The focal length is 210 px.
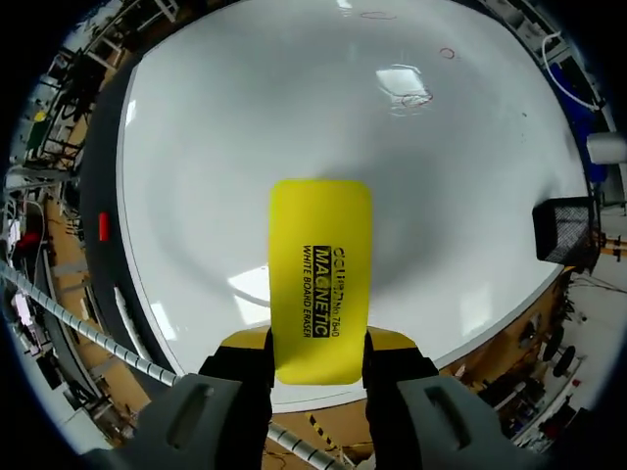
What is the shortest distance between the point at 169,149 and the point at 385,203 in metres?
0.215

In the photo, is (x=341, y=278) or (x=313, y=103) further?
(x=313, y=103)

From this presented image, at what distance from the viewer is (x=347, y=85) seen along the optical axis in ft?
0.489

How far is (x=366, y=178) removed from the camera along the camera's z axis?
0.505 ft

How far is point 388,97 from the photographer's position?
0.487ft

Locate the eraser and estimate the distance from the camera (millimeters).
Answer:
[321,275], 87 millimeters

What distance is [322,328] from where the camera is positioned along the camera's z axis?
86 millimetres

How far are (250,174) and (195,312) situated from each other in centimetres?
13.9

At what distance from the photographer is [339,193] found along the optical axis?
0.294ft

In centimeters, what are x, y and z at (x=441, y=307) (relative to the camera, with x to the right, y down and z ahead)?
(11.3, 6.3, 15.9)

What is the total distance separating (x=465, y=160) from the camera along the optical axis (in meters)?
0.149

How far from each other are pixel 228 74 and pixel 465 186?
26.3 centimetres

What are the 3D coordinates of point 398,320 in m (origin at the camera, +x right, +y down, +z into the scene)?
(0.069, 0.070, 0.160)

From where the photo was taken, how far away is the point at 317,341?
0.281 ft

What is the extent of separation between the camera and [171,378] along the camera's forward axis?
17.1 centimetres

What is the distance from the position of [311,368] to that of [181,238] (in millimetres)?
157

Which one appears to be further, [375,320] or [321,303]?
[375,320]
